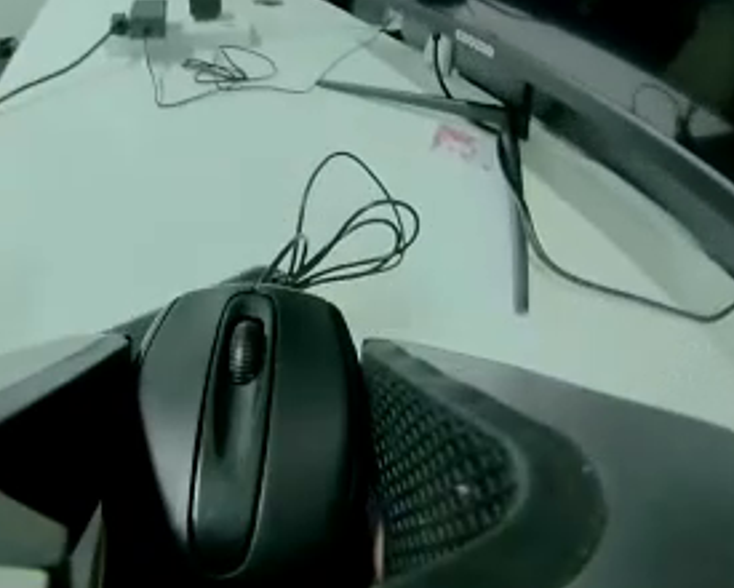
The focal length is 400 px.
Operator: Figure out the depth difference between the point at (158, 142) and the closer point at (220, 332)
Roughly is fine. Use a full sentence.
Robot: The depth of the point at (158, 142) exceeds that of the point at (220, 332) by 23 centimetres.
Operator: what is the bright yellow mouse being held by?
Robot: the mouse is black, not yellow; it's held by the gripper
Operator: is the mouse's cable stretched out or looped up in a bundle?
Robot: looped up in a bundle
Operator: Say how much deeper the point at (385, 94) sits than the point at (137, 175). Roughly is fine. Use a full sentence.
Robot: Along the optical axis, the point at (385, 94) is offset behind the point at (137, 175) by 14 centimetres.
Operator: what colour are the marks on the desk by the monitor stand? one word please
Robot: red
